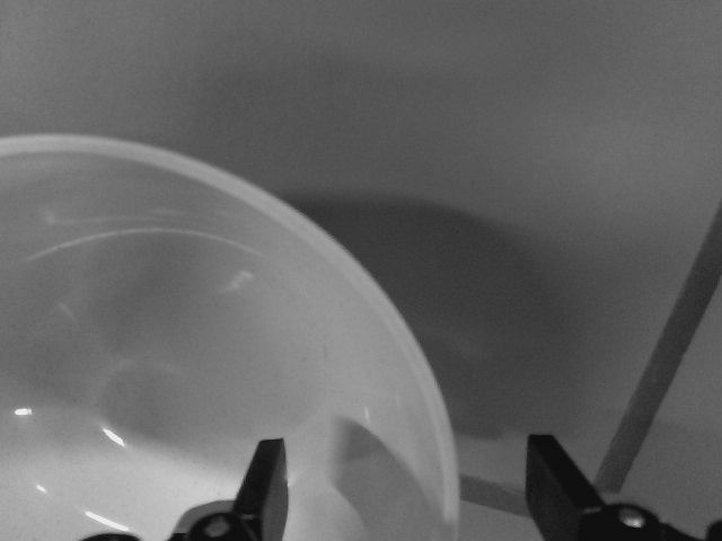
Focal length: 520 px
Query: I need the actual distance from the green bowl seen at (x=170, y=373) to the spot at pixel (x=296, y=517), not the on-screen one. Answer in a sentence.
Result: As the crow flies, the green bowl seen at (x=170, y=373) to the spot at pixel (x=296, y=517) is 65 millimetres.
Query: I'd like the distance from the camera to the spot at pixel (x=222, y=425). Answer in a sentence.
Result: In this image, the depth of the spot at pixel (x=222, y=425) is roughly 180 millimetres.
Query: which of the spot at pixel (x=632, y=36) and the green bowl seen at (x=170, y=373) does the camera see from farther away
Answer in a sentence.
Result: Between the spot at pixel (x=632, y=36) and the green bowl seen at (x=170, y=373), the object deeper in the scene is the green bowl seen at (x=170, y=373).
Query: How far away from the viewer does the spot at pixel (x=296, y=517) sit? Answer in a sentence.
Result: Relative to the camera, the spot at pixel (x=296, y=517) sits at a depth of 178 millimetres.
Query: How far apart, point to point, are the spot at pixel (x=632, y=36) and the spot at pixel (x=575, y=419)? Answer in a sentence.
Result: The straight-line distance between the spot at pixel (x=632, y=36) and the spot at pixel (x=575, y=419) is 120 millimetres.
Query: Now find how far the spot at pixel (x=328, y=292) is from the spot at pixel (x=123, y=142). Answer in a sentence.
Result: The distance from the spot at pixel (x=123, y=142) to the spot at pixel (x=328, y=292) is 79 millimetres.
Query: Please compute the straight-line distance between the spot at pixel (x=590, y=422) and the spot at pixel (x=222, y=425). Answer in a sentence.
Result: The spot at pixel (x=222, y=425) lies at a distance from the spot at pixel (x=590, y=422) of about 124 millimetres.
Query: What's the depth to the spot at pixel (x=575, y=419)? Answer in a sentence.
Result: The depth of the spot at pixel (x=575, y=419) is 175 millimetres.
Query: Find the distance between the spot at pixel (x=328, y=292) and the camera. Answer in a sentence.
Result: The spot at pixel (x=328, y=292) lies at roughly 168 millimetres from the camera.
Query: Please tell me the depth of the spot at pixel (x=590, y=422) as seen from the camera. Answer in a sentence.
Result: The depth of the spot at pixel (x=590, y=422) is 174 millimetres.
